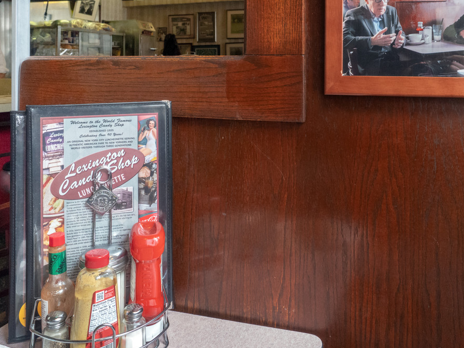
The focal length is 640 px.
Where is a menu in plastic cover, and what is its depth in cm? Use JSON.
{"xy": [92, 167], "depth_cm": 97.6}
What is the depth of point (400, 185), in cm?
98.1
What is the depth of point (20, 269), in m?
0.96
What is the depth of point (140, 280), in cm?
94.8
